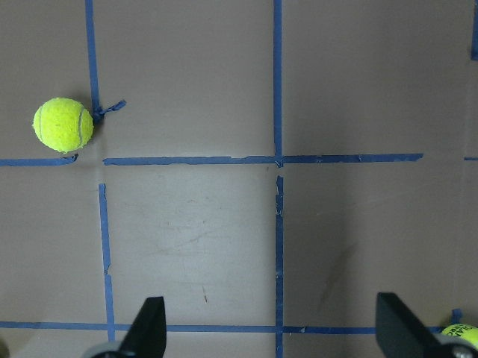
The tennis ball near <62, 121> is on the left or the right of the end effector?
left
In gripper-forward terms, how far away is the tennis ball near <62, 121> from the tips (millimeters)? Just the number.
257
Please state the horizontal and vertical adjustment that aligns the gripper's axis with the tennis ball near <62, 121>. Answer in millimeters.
left: 222 and up: 100
